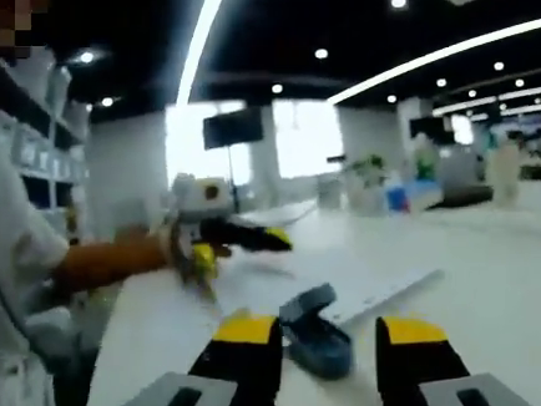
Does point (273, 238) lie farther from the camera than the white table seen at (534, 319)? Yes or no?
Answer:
yes
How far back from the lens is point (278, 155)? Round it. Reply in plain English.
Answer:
In this image, the depth of point (278, 155) is roughly 495 centimeters.
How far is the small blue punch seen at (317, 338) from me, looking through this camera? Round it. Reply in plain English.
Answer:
Seen from the camera, the small blue punch seen at (317, 338) lies at a depth of 14 centimeters.
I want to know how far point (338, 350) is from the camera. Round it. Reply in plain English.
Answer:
Point (338, 350) sits 13 centimeters from the camera.
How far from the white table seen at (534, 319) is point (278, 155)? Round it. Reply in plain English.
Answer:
The Euclidean distance from point (278, 155) to the white table seen at (534, 319) measures 495 centimeters.
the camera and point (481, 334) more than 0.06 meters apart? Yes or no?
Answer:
yes
